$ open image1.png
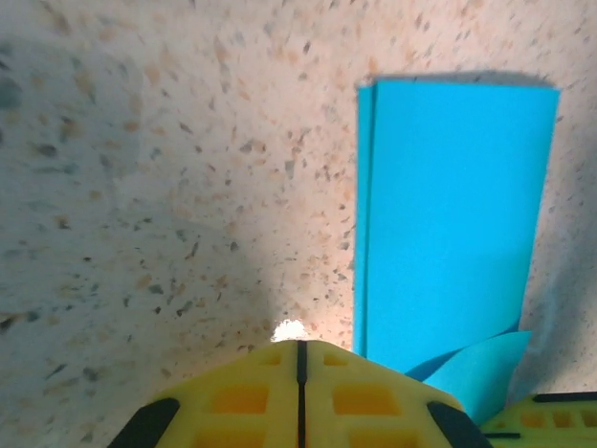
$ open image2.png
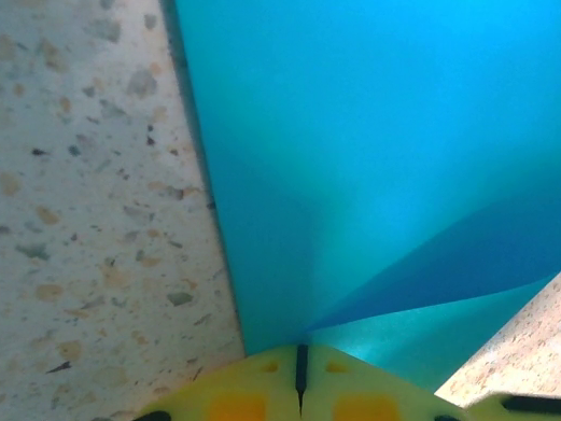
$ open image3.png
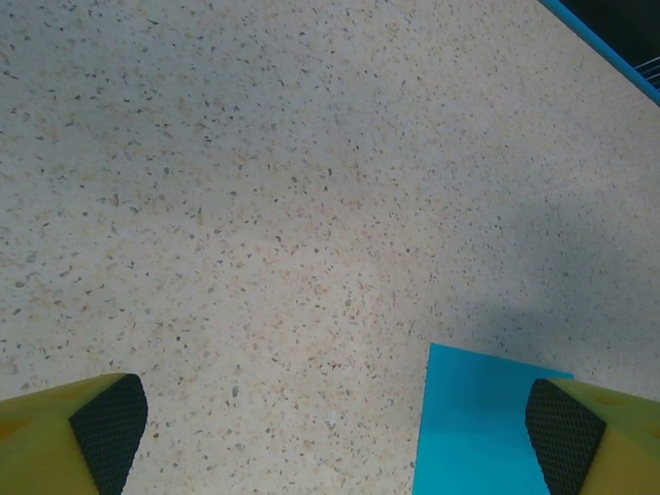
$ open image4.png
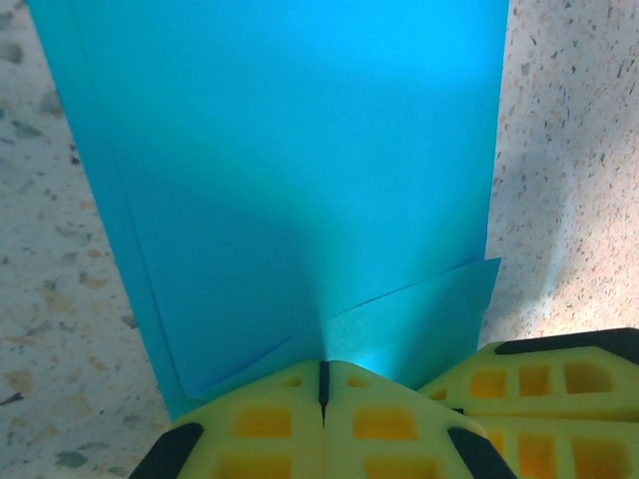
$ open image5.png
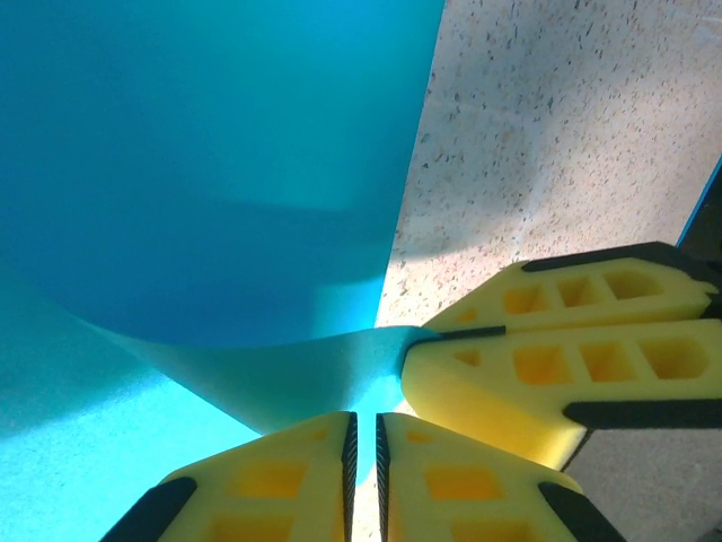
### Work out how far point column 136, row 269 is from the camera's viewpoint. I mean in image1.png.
7.6 cm

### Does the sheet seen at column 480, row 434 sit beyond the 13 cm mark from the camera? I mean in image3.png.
yes

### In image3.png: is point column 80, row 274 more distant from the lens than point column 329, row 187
no

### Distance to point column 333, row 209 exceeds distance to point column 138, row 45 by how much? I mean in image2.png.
2.8 cm

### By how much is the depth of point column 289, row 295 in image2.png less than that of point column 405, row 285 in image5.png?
6.2 cm

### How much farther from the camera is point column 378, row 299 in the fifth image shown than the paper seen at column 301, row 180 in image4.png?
6.0 cm

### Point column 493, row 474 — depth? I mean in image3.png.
30.5 cm

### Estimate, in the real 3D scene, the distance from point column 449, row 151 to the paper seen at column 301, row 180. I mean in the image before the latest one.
4.4 cm

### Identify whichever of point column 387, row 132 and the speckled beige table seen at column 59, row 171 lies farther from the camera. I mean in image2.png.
point column 387, row 132

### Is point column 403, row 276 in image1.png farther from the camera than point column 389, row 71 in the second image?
yes

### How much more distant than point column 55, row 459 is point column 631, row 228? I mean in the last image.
22.7 cm

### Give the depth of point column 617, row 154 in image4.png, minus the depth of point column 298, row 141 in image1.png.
7.1 cm

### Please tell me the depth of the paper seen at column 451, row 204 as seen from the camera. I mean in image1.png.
12.4 cm

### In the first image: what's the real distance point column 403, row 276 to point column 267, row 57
7.7 cm

